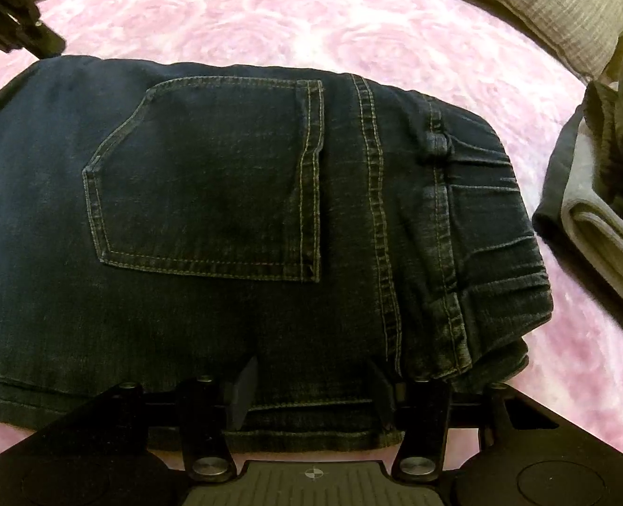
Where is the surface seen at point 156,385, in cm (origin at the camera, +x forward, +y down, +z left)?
(12.5, 5.3, 6.3)

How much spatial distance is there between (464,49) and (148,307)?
410mm

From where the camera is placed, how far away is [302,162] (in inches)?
7.22

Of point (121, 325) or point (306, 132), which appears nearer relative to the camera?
point (121, 325)

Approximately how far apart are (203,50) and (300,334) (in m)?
0.305

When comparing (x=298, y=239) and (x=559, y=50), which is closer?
(x=298, y=239)

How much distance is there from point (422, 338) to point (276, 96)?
16.4cm

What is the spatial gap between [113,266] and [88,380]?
0.175 ft

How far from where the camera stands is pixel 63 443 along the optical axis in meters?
0.050

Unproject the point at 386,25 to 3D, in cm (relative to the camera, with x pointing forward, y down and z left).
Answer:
(33.3, -26.1, -8.4)

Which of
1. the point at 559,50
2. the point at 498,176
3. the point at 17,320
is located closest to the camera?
the point at 17,320

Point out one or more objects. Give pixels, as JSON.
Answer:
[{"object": "grey ribbed pillow", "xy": [564, 7]}]

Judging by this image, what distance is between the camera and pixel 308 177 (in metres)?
0.177

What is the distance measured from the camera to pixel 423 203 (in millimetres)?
169

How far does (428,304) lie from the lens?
0.143 m

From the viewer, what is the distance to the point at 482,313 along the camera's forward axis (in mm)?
136

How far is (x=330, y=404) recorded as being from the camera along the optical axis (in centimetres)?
13.3

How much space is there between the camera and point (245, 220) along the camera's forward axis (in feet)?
0.514
